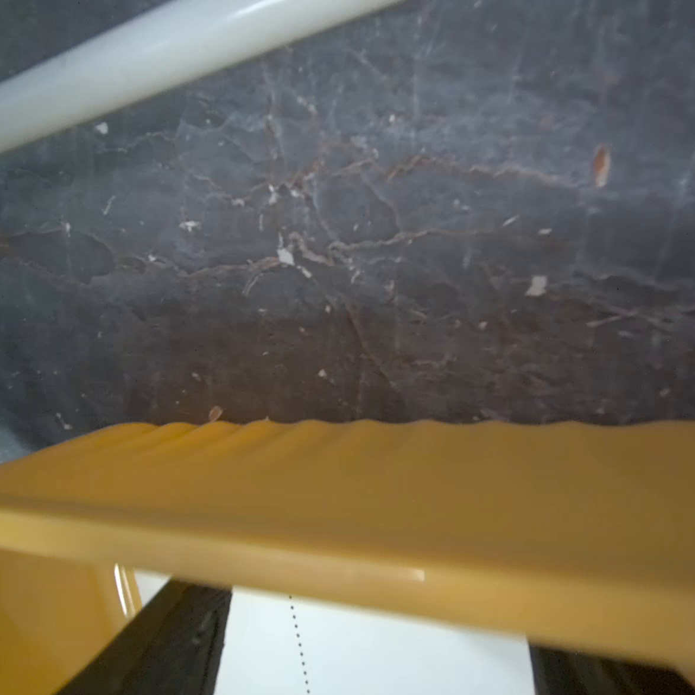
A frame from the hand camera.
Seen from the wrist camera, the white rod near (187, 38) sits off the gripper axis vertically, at 10 centimetres up.
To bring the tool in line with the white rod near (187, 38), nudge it left.
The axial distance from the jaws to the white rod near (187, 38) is 4 centimetres.
